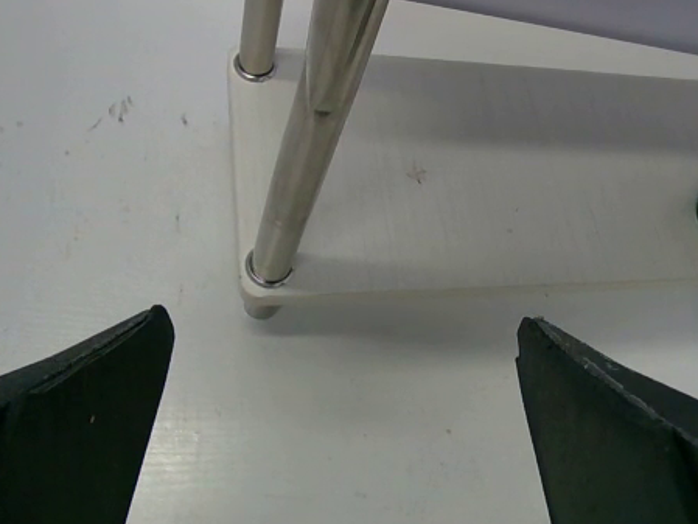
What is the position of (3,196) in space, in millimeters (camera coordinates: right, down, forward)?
(-237, -45, 421)

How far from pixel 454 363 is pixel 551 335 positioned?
33.1cm

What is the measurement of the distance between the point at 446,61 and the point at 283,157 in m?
0.27

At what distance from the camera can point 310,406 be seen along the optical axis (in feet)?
1.35

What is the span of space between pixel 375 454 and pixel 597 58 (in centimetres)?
47.1

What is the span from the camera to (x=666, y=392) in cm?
9.5

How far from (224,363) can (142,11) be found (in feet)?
1.01

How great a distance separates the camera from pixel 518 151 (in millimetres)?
462

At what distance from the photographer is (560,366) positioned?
0.383 ft

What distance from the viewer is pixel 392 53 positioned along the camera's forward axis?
556mm

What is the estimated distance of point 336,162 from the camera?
0.42 metres

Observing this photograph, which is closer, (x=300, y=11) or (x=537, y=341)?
(x=537, y=341)

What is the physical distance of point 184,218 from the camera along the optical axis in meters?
0.45

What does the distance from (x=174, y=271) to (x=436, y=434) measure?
0.21m

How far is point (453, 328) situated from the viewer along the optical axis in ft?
1.51

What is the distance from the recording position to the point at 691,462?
6.9 centimetres

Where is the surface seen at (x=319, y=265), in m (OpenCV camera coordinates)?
(-0.018, 0.002, 0.384)

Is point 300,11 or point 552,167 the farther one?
point 300,11

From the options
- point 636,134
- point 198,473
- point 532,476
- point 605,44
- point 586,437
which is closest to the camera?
point 586,437

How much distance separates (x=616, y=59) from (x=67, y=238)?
0.56 m

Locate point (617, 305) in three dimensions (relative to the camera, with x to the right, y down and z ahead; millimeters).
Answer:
(227, 37, 506)

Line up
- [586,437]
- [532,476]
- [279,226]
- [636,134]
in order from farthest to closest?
[636,134] → [532,476] → [279,226] → [586,437]

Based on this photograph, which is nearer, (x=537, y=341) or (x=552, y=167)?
(x=537, y=341)
